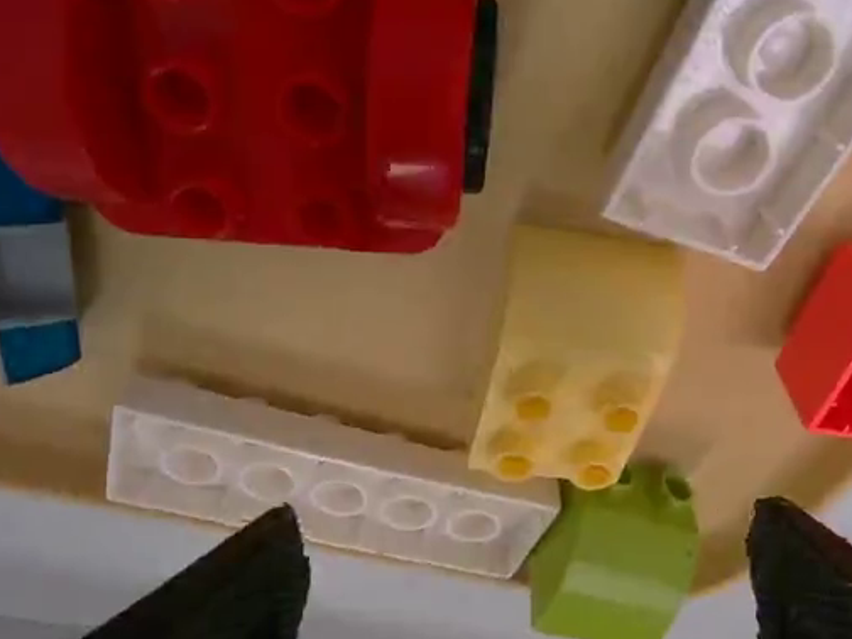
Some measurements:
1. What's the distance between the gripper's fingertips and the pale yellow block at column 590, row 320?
approx. 39 mm
